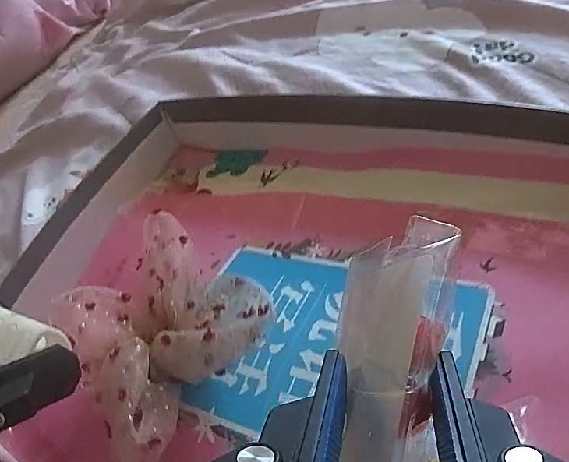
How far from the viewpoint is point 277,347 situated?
0.184 metres

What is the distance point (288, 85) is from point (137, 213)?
5.59 inches

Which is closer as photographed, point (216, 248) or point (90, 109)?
point (216, 248)

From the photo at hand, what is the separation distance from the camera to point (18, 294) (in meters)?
0.227

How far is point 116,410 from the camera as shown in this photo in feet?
0.521

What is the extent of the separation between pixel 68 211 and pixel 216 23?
0.331 metres

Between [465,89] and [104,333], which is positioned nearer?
[104,333]

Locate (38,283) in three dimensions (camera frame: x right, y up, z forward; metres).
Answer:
(-0.137, -0.027, 0.237)

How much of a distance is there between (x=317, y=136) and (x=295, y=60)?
13.3 cm

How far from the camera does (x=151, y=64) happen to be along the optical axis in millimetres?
455

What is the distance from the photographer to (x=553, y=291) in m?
0.163

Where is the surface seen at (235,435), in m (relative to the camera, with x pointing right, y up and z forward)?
(-0.020, -0.073, 0.163)

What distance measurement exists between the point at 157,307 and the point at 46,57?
0.690m

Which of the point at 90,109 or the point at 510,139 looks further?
the point at 90,109

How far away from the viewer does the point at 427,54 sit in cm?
31.6

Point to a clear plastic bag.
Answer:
[393,330]

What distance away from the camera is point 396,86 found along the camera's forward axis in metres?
0.301

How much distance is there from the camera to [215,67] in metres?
0.381
